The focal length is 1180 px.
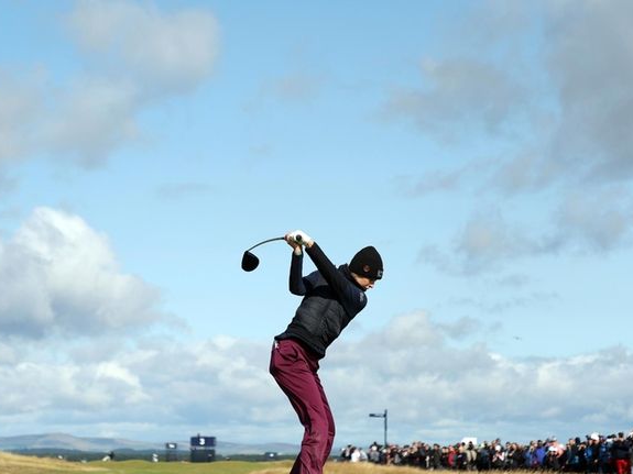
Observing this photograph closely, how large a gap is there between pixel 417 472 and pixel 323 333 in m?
46.0

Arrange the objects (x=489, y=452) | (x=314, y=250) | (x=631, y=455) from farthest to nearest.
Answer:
(x=489, y=452)
(x=631, y=455)
(x=314, y=250)

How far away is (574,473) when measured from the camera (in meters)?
49.9

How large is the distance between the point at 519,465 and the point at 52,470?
27.6 metres

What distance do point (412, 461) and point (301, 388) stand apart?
64936 millimetres

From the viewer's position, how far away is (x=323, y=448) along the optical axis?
11.3 meters

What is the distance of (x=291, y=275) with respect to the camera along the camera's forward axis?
11467 mm

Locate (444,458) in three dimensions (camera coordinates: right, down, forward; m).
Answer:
(7.41, 12.84, 68.57)

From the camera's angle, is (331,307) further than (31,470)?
No

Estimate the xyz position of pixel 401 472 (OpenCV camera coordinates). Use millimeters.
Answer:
(4033, 11210, 56251)

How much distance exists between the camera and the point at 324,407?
11438 millimetres

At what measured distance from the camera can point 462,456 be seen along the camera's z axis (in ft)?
210

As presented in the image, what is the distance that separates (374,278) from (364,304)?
27cm

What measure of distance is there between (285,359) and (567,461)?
42.3 meters

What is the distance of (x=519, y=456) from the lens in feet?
191

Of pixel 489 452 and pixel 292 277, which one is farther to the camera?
pixel 489 452

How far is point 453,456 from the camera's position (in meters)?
65.3

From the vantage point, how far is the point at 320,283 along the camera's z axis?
11.5 meters

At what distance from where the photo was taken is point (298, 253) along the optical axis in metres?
11.4

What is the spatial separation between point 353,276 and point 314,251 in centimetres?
68

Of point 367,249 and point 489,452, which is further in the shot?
point 489,452

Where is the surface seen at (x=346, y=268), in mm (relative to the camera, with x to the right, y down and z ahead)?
(293, 315, 11661)

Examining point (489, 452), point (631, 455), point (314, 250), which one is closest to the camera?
point (314, 250)
